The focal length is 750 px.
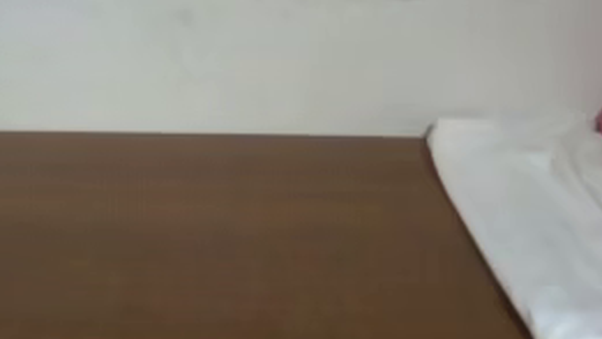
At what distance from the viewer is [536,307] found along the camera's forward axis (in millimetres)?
411

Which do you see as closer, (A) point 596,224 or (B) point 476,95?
(A) point 596,224

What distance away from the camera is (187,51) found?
1.967ft

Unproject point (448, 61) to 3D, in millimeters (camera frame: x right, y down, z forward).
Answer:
(115, -85, 613)

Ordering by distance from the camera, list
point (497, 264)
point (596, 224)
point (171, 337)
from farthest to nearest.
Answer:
point (596, 224) → point (497, 264) → point (171, 337)

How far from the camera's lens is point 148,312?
0.400 m

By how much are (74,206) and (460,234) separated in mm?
257

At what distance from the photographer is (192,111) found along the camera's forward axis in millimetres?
622

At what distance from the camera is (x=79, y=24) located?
1.926 feet

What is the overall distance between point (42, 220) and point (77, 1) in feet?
0.624

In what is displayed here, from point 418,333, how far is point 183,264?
14.4cm

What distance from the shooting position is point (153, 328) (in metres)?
0.387

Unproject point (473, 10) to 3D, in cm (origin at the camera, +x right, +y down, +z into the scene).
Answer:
(13.0, -12.0, 59.5)

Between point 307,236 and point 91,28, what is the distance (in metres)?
0.256

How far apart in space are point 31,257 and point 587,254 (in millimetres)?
335

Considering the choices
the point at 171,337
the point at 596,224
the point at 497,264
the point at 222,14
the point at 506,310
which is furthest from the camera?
the point at 222,14

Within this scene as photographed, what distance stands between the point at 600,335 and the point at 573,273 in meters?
0.057

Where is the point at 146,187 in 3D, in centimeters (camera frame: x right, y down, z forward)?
(-11.2, 1.4, 53.1)

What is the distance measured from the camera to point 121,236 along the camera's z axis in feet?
1.541

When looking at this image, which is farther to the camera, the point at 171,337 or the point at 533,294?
the point at 533,294

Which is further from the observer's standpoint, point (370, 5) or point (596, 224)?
point (370, 5)

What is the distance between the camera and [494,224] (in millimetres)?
488

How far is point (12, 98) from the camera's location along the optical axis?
0.610 metres
